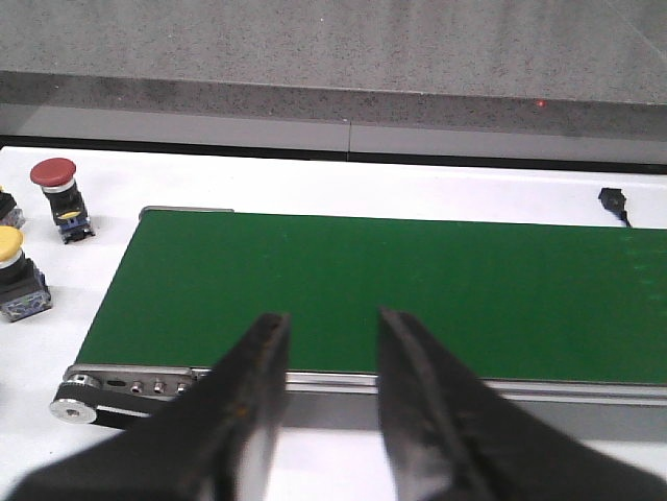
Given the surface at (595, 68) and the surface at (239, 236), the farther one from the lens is the surface at (595, 68).
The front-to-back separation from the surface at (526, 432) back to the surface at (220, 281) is 12.1 inches.
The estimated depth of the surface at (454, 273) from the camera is 15.3 inches.
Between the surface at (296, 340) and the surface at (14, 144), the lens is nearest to the surface at (296, 340).
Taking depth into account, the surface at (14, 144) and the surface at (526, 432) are 27.6 inches apart.
